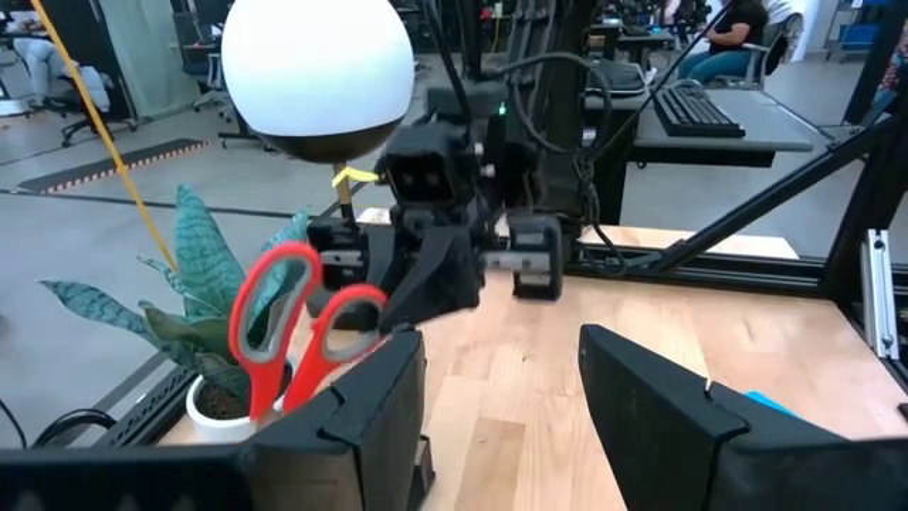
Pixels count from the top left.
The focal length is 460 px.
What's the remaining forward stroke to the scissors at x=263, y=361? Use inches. 4.4 inches
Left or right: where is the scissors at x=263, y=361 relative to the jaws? Left
